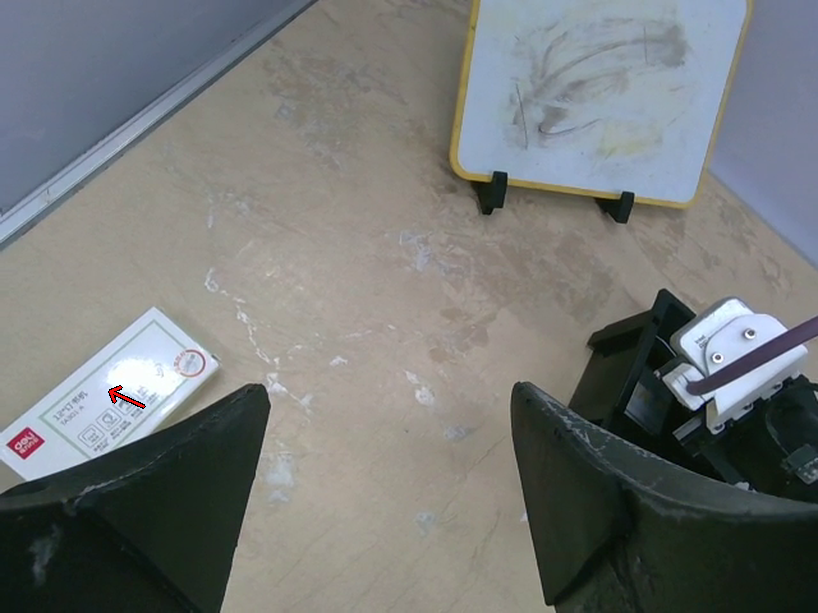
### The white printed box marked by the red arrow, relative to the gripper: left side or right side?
Left

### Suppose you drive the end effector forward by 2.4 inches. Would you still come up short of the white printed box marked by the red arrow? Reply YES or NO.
YES

